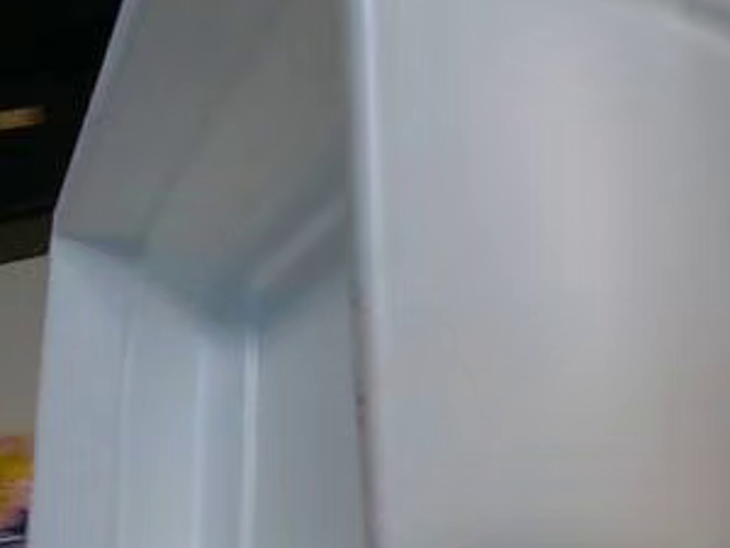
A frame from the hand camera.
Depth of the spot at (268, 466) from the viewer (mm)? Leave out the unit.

207

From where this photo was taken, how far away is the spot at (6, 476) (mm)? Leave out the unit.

364

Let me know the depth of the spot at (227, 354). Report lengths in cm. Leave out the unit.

21.3

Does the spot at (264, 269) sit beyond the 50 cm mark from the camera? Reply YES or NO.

NO

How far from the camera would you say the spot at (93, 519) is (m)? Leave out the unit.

0.213

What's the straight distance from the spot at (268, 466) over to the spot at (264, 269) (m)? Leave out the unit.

0.041

